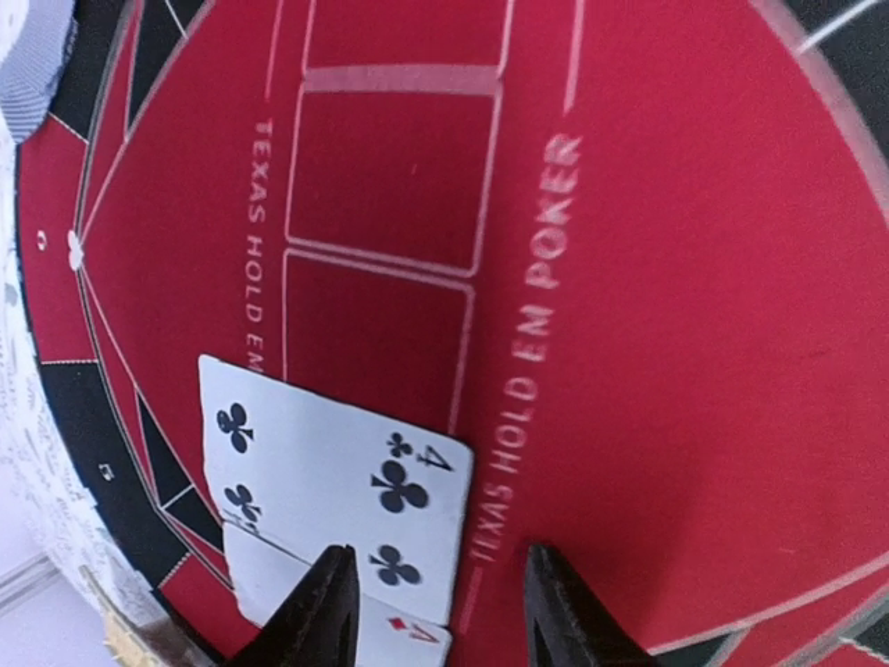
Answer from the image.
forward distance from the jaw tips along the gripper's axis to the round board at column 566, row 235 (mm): 15
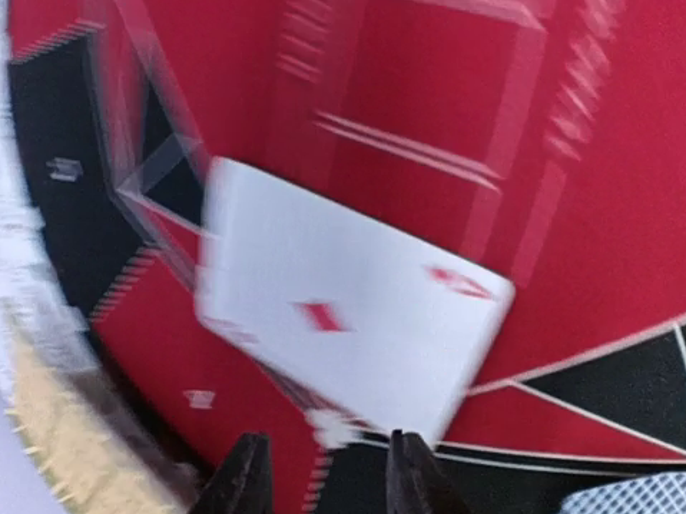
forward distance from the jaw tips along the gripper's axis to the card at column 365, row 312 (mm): 40
